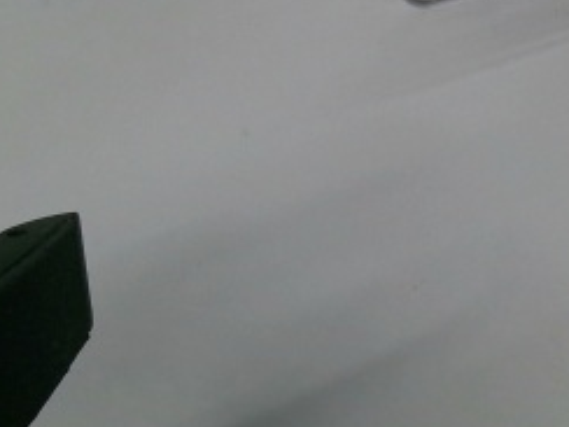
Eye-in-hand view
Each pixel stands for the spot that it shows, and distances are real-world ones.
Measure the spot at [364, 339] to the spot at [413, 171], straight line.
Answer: ~6.5 centimetres
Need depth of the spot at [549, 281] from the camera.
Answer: It's about 16.0 centimetres away.
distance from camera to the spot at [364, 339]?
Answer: Estimated at 14.8 centimetres.
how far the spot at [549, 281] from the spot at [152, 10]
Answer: I get 18.3 centimetres.
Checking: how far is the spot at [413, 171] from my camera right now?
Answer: 17.9 centimetres, roughly.
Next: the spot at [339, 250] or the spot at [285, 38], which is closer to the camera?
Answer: It's the spot at [339, 250].
